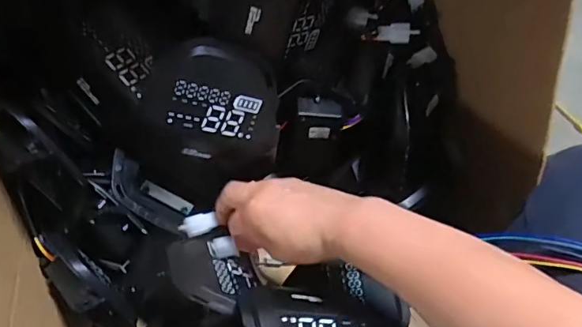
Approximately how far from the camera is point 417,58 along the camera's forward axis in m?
0.48

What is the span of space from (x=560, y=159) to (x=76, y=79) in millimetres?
419

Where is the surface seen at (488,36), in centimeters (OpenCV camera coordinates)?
(17.0, -10.9, 41.6)

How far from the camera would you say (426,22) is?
488 mm

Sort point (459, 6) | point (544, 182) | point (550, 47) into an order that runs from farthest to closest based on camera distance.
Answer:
point (459, 6), point (544, 182), point (550, 47)

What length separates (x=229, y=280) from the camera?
0.42m

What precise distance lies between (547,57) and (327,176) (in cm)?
25.4

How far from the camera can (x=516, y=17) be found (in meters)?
0.37

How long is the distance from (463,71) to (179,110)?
272 millimetres

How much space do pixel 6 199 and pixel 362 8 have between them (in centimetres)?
38.1

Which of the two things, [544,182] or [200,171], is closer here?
[544,182]

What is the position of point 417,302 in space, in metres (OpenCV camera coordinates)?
(0.082, 0.090, 0.314)

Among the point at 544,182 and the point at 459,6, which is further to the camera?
the point at 459,6

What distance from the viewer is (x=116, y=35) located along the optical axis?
424 millimetres

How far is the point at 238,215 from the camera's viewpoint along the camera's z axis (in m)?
0.41

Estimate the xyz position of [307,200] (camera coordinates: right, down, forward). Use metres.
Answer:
(0.013, 0.029, 0.387)

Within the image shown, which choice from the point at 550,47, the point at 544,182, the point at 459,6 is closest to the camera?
the point at 550,47

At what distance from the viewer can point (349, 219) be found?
0.36 meters

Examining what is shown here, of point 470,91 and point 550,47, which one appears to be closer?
point 550,47

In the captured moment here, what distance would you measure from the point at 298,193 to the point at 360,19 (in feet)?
0.63

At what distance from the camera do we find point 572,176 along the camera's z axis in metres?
0.38

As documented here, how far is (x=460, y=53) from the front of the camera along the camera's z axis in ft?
1.53

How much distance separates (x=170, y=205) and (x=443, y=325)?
28.7 centimetres
